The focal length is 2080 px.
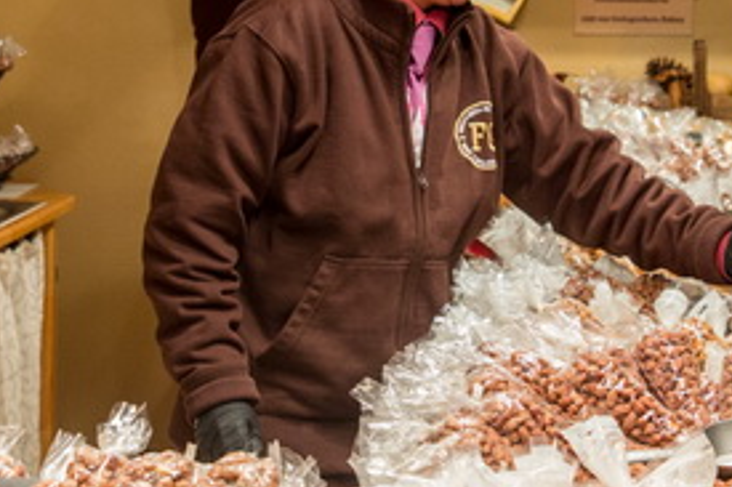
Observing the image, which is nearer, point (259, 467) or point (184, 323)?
point (259, 467)

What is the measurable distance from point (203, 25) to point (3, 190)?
868mm

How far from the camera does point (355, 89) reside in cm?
341

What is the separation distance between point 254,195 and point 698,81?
164 inches

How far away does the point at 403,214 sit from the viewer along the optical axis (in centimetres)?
342

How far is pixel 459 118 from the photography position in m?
3.55

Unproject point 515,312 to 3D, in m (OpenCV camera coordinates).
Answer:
(0.25, 0.12, 3.51)

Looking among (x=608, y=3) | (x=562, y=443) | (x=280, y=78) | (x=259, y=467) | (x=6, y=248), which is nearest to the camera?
(x=259, y=467)

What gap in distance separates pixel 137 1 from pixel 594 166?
3992 mm

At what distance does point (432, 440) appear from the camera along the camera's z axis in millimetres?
2825

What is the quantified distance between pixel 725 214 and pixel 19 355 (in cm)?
287

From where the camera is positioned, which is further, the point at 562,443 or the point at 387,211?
the point at 387,211

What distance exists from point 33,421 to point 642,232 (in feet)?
9.47

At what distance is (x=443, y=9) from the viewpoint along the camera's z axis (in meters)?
3.57

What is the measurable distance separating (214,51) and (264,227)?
0.98ft

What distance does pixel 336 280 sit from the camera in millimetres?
3391

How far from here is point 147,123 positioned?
24.7ft

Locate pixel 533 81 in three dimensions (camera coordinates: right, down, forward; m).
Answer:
(0.30, -0.29, 3.75)

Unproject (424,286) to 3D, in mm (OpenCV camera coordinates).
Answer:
(97, 70, 3448)

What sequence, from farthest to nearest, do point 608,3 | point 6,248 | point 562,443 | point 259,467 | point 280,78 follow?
point 608,3, point 6,248, point 280,78, point 562,443, point 259,467

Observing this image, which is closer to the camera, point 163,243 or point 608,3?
point 163,243

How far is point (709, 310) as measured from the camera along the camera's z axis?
11.5 feet

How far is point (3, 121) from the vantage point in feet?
24.9
